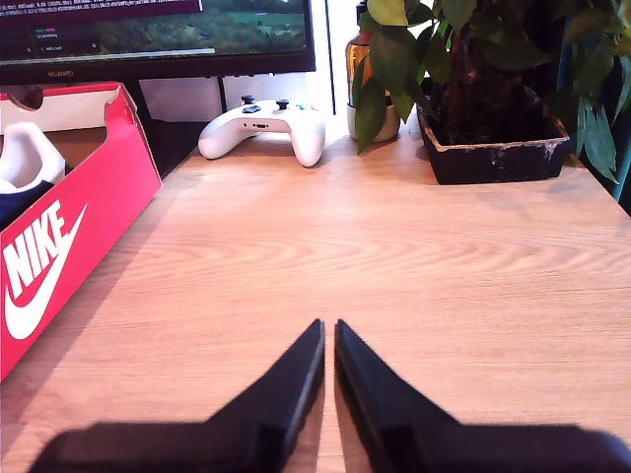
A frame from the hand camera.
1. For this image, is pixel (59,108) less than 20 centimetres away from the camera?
no
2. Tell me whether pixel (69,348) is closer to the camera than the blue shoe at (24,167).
yes
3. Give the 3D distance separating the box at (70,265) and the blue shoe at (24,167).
11.3 centimetres
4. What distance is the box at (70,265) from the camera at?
33.9 centimetres
